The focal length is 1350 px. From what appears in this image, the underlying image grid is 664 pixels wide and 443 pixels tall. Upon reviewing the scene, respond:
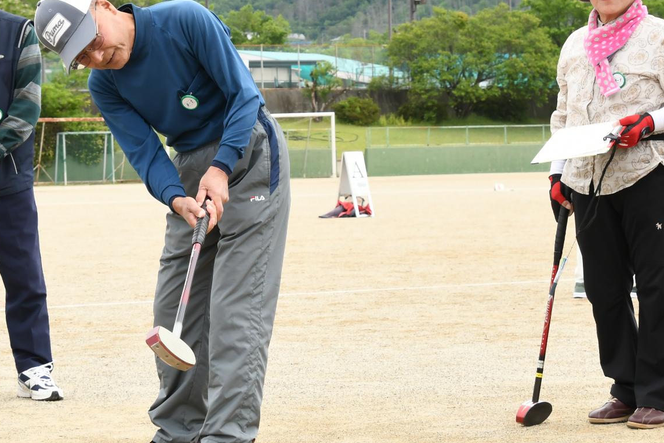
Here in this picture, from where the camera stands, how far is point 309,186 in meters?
36.2

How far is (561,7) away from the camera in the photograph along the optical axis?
75.2 meters

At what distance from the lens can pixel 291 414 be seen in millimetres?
6160

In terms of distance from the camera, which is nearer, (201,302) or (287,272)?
(201,302)

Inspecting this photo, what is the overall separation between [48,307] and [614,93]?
573 centimetres

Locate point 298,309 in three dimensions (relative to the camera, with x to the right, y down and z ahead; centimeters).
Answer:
(-25, 66, 1017)

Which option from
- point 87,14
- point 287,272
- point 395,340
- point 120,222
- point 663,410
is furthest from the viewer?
point 120,222

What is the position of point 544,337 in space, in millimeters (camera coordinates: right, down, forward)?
(918, 501, 5923)

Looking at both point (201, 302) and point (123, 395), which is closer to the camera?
point (201, 302)

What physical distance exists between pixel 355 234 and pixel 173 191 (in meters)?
13.2

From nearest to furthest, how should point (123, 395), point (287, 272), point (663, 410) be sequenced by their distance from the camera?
point (663, 410) → point (123, 395) → point (287, 272)

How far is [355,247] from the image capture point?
1573cm

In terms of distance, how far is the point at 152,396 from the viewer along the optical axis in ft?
21.9

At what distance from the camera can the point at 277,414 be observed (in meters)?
6.18

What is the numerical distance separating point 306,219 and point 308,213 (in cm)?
165

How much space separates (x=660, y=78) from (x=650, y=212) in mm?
561

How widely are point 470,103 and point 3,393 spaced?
61.9 meters

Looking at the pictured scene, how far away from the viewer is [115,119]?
508 cm

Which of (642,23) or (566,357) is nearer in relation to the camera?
(642,23)

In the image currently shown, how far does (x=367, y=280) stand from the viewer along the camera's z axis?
12.0 meters

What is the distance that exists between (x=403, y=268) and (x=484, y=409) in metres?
6.99

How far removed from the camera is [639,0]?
19.6 feet

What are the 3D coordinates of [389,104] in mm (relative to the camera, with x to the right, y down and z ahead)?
(2900, -5848, 68066)
